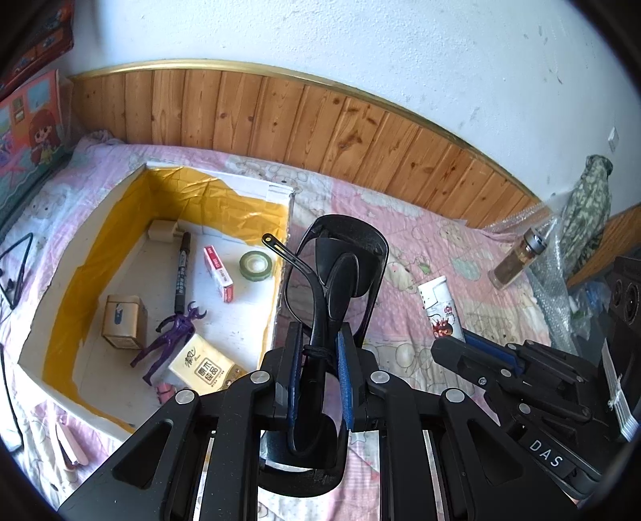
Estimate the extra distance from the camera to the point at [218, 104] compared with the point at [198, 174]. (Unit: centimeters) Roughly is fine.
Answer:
15
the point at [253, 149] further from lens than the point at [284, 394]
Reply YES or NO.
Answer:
YES
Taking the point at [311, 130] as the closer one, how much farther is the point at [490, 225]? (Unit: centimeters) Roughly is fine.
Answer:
18
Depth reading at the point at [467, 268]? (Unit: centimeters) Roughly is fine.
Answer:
52
